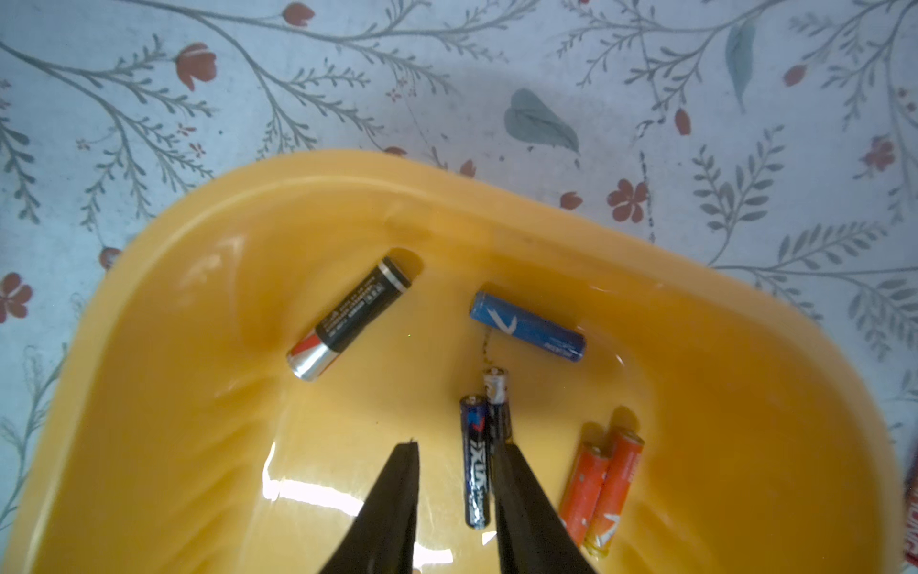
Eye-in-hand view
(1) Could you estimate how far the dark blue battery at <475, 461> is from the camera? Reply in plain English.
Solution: Maybe 11.5 cm.
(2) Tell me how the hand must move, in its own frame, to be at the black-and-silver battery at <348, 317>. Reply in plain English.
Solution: Go 3.8 cm to the left, 2.7 cm up and 3.3 cm forward.
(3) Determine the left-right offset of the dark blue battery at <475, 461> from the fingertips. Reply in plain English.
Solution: Probably 0.7 cm to the right.
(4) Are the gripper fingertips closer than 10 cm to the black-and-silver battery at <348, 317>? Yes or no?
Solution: Yes
